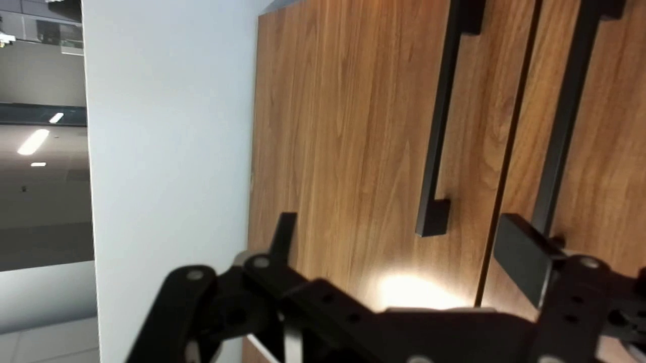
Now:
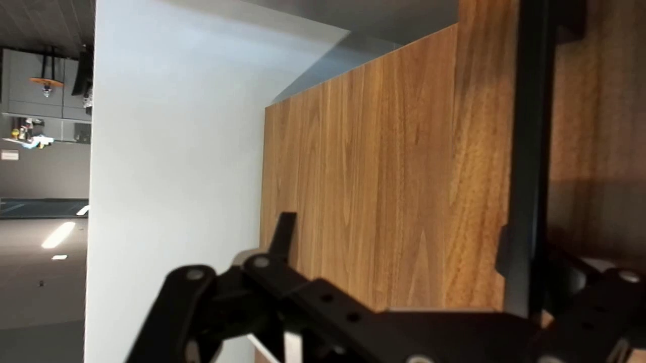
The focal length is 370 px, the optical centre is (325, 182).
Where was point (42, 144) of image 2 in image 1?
[3, 42]
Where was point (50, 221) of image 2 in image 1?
[21, 127]
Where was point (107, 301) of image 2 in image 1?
[111, 199]
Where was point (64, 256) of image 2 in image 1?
[43, 163]
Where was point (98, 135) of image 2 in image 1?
[89, 36]
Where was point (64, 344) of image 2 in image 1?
[56, 245]
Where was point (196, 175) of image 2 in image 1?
[190, 83]
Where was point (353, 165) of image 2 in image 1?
[348, 79]
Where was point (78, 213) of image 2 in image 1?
[51, 120]
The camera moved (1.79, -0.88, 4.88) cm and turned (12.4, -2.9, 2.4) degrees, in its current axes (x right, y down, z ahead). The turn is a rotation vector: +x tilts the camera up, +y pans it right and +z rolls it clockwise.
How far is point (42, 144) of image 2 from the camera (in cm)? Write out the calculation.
Match in image 1: (3, 42)
Lens distortion: small
Corrected for the turn = (3, 42) rotated by (-12.4, 2.9, -2.4) degrees = (46, 143)
Disparity in x = 46 − 42 = 4 px, too small to triangulate
Depth by eye ≈ 549.8 cm
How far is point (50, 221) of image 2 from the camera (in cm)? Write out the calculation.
Match in image 1: (21, 127)
Lens distortion: small
Corrected for the turn = (21, 127) rotated by (-12.4, 2.9, -2.4) degrees = (52, 220)
Disparity in x = 52 − 50 = 2 px, too small to triangulate
Depth by eye ≈ 555.7 cm
